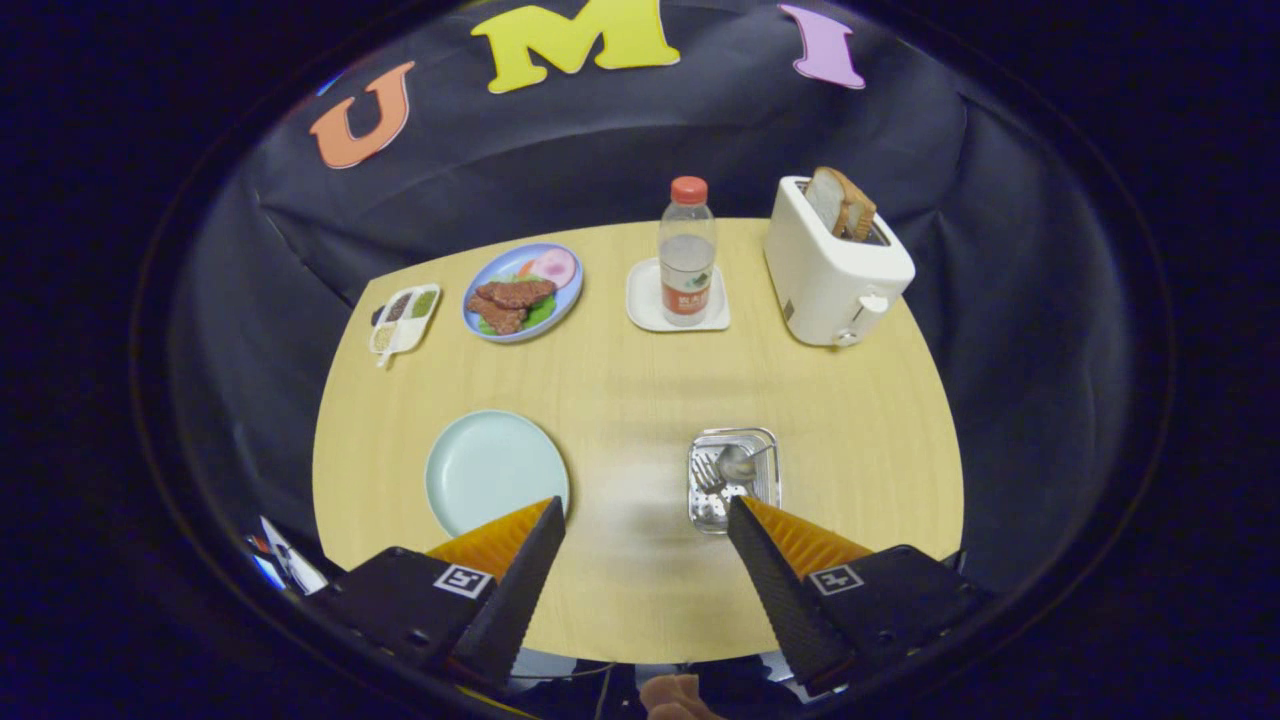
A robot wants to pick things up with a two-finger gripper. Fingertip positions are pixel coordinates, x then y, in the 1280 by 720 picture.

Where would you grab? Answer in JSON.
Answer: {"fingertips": [[649, 200], [730, 210]]}

